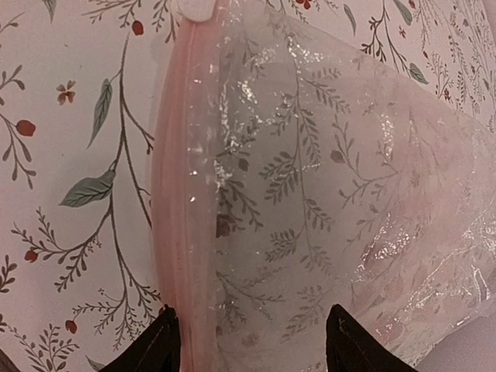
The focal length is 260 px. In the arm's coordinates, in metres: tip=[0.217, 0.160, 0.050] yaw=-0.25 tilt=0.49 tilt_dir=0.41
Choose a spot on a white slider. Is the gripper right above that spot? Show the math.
White slider: at (198, 11)
Going straight down, the gripper lands at: (219, 274)
Error right in the picture ≈ -0.008 m
Error up in the picture ≈ 0.136 m
Picture right, in the arm's axes = (cos(yaw), sin(yaw)) = (cos(-0.25), sin(-0.25)) = (0.969, -0.247)
Picture up, in the arm's axes = (-sin(yaw), cos(yaw)) = (0.247, 0.969)
Move = error right × picture right + error up × picture up = -0.008 × (0.969, -0.247) + 0.136 × (0.247, 0.969) = (0.026, 0.134) m
Goal = tip + move = (0.217, 0.160) + (0.026, 0.134) = (0.243, 0.294) m
Distance to move = √(0.026² + 0.134²) = 0.136 m
Lined up (within 0.02 m)? 0.136 ≥ 0.02, so no
